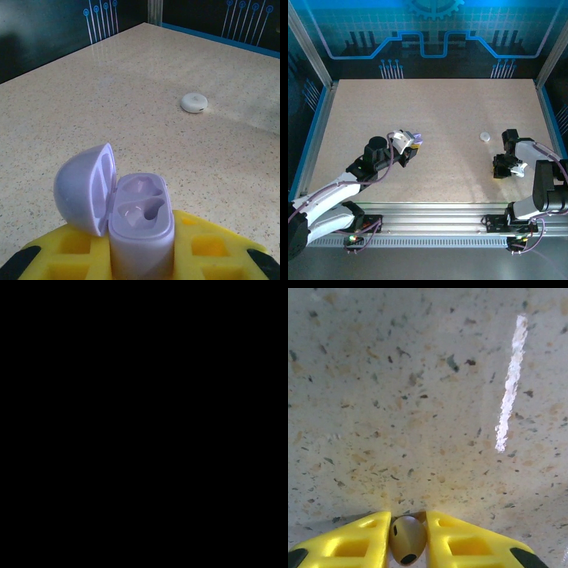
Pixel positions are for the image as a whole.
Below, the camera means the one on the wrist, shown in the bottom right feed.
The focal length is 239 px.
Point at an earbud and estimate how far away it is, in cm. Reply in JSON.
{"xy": [407, 540], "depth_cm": 7.9}
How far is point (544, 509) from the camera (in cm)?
9.1
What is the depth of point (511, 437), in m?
0.069
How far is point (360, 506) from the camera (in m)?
0.087
